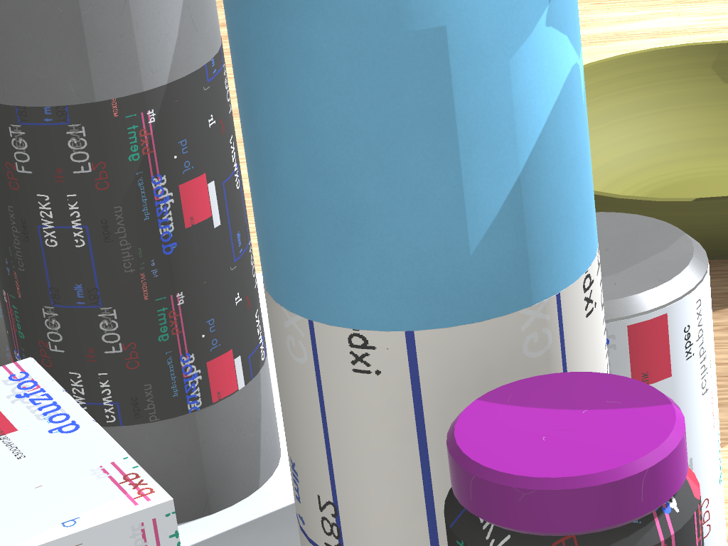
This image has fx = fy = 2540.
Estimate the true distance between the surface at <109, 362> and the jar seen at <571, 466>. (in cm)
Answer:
The jar seen at <571, 466> lies at a distance from the surface at <109, 362> of about 30.3 cm.
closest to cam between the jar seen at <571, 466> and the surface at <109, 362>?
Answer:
In the depth comparison of the jar seen at <571, 466> and the surface at <109, 362>, the closer one is the jar seen at <571, 466>.
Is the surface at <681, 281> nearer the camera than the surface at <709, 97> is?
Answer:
yes
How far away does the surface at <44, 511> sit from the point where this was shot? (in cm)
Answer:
Looking through the camera, the surface at <44, 511> is about 46.0 cm away.
